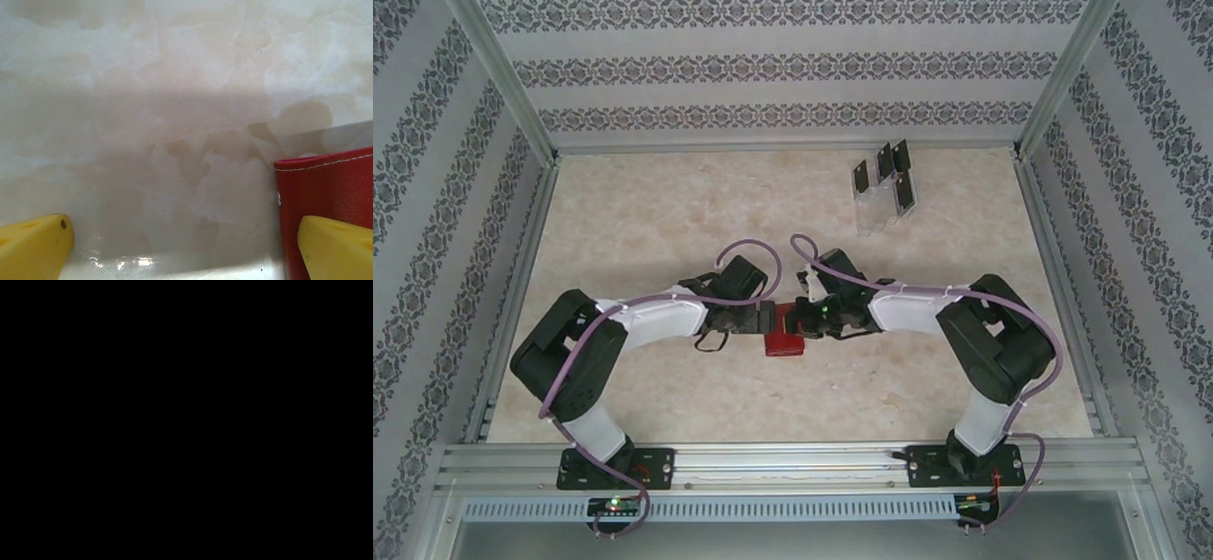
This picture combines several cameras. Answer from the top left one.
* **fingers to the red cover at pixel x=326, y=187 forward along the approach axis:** 0.7 centimetres
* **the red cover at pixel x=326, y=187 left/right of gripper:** right
